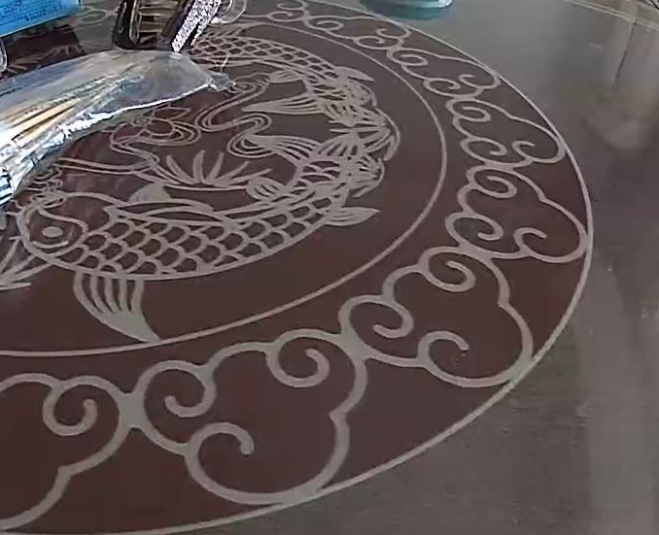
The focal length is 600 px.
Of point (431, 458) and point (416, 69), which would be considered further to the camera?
point (416, 69)

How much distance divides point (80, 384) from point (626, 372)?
0.490 feet

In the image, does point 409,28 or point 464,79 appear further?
point 409,28

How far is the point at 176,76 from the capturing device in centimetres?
23.4

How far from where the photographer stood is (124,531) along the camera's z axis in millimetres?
112

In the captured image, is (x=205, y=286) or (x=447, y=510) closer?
(x=447, y=510)

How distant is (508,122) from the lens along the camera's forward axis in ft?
0.818

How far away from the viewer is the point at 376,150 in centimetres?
22.1

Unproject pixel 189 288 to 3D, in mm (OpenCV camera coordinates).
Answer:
(-39, 5, 164)

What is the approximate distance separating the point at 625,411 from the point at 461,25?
0.862 ft

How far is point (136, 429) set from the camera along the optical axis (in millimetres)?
131

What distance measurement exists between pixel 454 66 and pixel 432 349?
7.27 inches

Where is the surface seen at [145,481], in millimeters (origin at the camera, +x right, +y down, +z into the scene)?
(-41, 47, 122)

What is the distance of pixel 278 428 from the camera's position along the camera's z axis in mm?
134

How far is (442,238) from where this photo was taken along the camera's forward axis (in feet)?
0.616

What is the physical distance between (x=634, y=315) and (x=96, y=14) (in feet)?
1.073

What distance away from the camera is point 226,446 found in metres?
0.130

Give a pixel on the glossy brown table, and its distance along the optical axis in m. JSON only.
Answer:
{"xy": [372, 491], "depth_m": 0.125}
